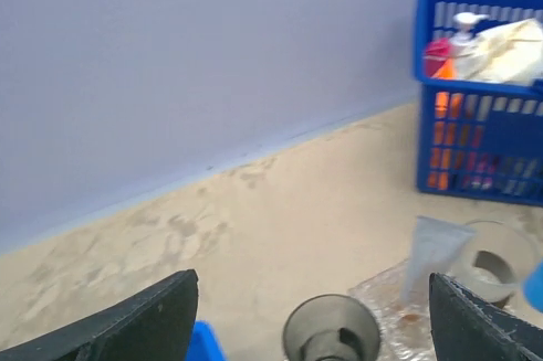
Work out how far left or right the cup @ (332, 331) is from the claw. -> Right: 0.6 cm.
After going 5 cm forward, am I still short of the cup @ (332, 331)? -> Yes.
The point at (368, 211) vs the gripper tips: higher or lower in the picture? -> Higher.
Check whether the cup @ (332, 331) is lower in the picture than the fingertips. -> Yes.
